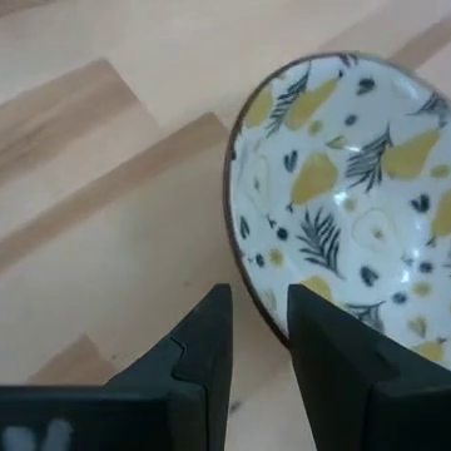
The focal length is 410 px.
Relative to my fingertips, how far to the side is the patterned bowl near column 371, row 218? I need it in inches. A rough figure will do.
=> 2 to the right
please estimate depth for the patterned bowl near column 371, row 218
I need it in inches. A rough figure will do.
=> 7
